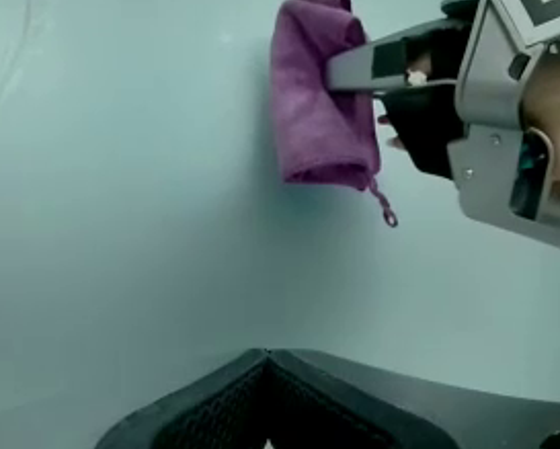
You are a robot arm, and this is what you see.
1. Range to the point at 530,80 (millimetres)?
About 94 millimetres from the camera.
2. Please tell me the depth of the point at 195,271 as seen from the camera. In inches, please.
Roughly 7.5 inches.
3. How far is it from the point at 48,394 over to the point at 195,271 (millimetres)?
That's roughly 122 millimetres.
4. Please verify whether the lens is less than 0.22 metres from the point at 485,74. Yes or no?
yes
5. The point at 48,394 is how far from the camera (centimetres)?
The point at 48,394 sits about 14.8 centimetres away.
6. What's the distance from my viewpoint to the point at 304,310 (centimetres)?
22.1 centimetres, roughly.
